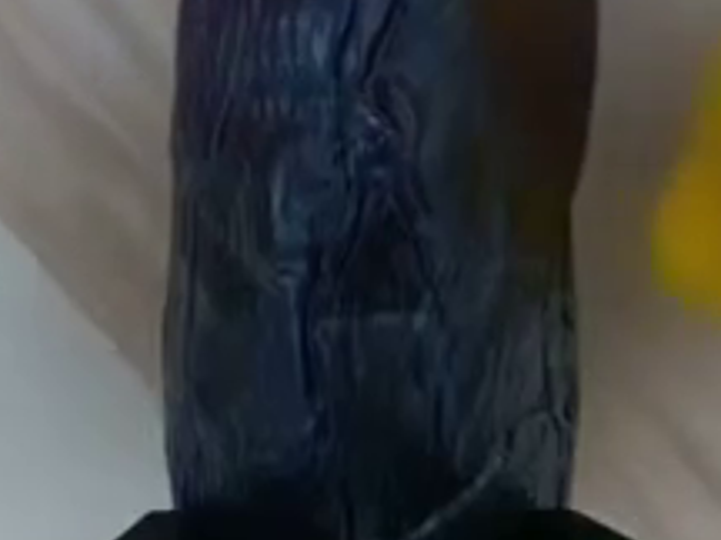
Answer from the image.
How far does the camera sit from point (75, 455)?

13.4 cm.

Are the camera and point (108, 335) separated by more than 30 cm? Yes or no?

No.

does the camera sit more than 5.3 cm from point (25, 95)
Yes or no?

Yes.

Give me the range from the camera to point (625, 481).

13.3 cm.

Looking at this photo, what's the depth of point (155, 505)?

13.6 cm.

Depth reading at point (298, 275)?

8.9 cm.

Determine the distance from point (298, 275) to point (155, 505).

5.9 cm.

